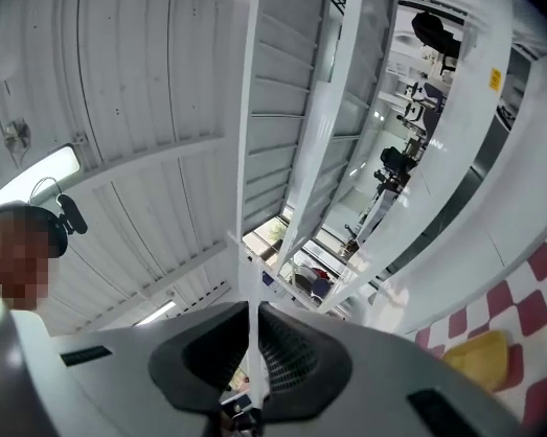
(1) 4 m — is point <217, 167> closer than that to the camera? Reply YES or NO.
Solution: YES
(2) Work out whether point <342, 129> or point <257, 236> is the more distant one.
Solution: point <257, 236>
(3) If you measured straight from point <257, 236> to point <217, 167> with a ruler, what would you get? Give it in m. No need to be exact.
Solution: 3.9
(4) Give the depth of point <332, 203> relative to the camera. Give it in m. No need to be exact.
Solution: 1.2
(5) Please identify which of point <223, 215> and point <149, 254> is nearest the camera.
Solution: point <149, 254>
